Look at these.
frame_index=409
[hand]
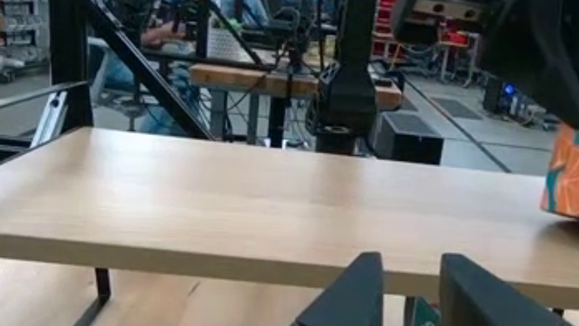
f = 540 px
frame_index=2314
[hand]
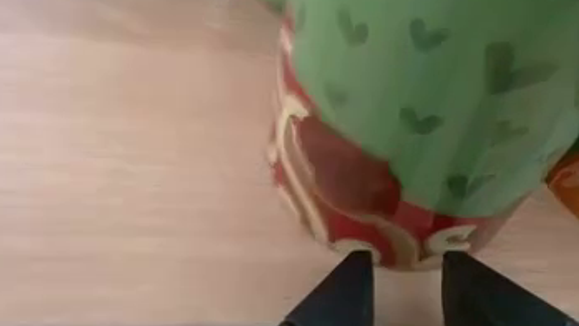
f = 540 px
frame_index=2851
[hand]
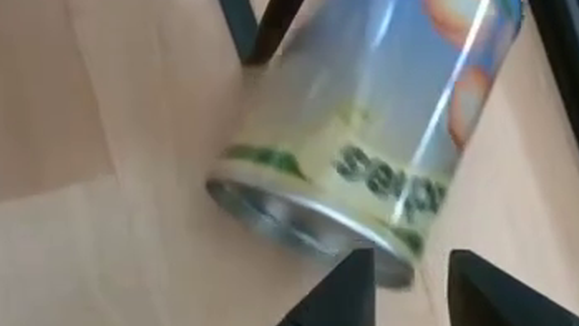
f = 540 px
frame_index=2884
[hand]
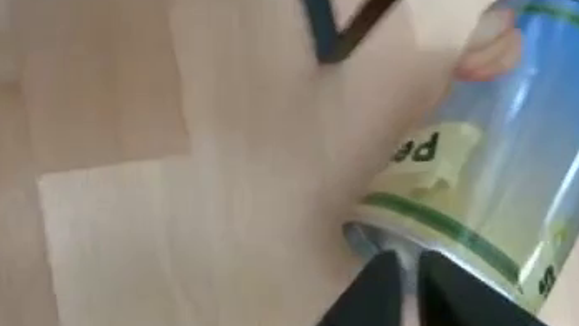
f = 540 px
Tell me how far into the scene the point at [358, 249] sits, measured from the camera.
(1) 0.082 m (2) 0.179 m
(2)

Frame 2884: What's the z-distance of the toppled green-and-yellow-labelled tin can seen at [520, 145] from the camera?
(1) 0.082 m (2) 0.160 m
(2)

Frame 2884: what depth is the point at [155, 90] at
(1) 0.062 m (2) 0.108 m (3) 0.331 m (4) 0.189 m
(4)

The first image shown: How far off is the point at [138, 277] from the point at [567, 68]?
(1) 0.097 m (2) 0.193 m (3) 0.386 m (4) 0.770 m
(3)

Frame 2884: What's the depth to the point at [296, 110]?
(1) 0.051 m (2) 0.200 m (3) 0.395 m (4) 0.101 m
(2)

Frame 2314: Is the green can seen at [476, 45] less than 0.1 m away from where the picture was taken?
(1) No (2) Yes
(2)

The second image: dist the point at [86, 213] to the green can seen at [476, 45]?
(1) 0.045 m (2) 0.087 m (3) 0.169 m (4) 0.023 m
(2)

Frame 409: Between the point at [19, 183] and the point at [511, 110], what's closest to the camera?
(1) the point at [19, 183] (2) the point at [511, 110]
(1)

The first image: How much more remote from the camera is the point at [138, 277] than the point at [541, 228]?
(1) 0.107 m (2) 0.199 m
(2)

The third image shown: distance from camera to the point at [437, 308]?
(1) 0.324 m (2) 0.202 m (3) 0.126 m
(2)

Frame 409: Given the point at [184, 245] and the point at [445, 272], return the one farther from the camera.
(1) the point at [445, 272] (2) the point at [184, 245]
(2)

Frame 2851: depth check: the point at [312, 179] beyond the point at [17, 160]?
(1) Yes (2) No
(2)

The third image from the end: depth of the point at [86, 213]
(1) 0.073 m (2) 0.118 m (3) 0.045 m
(2)

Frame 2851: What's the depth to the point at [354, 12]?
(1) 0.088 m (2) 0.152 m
(2)

